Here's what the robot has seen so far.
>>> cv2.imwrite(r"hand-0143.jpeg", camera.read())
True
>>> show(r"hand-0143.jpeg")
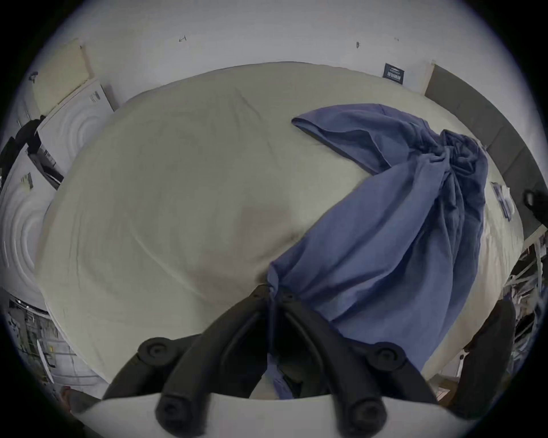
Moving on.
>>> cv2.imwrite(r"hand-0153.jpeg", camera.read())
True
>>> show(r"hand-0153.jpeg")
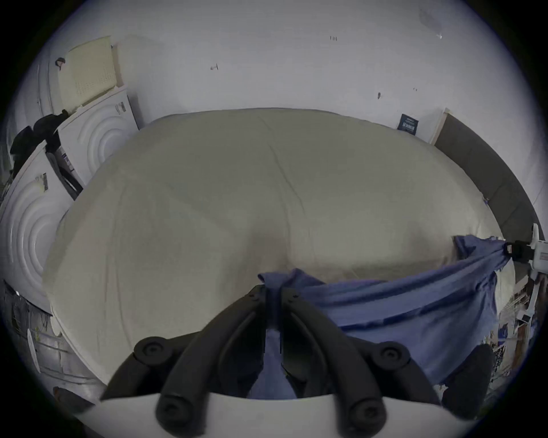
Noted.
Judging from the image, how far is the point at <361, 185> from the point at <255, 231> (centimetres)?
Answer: 26.5 centimetres.
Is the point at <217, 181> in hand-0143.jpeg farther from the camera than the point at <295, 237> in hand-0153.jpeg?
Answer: No.
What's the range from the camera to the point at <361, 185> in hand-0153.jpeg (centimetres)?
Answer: 33.5 centimetres.
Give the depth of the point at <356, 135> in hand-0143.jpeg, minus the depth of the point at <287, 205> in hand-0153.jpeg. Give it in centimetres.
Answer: -11.2 centimetres.
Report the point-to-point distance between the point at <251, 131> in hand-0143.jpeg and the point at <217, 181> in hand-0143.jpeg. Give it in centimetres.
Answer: 9.1 centimetres.
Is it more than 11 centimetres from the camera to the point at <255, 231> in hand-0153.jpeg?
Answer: Yes.
